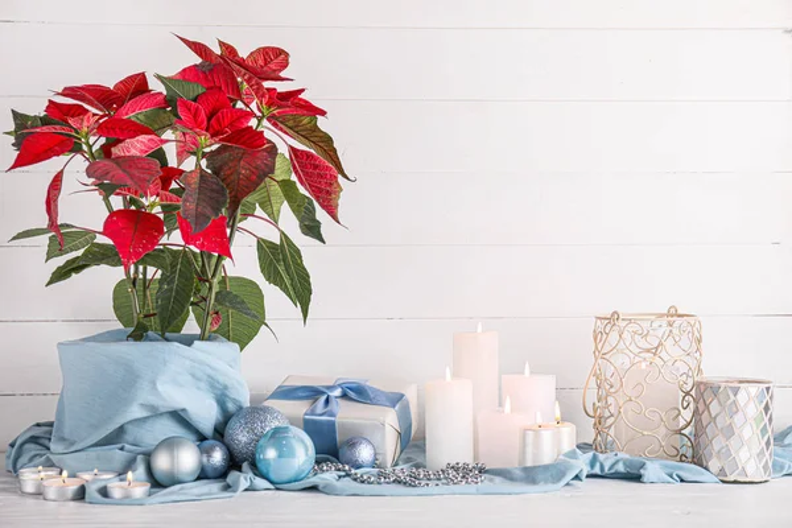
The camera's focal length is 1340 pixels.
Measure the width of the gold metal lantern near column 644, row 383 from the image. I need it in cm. 10.7 cm
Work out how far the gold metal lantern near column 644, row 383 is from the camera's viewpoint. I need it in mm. 1325 mm
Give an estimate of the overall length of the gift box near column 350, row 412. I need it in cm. 14.7 cm
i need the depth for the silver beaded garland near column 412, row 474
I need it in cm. 124.2 cm
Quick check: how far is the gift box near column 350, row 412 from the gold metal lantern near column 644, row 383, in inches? 11.6 in
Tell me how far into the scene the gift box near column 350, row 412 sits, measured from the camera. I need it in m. 1.285 m
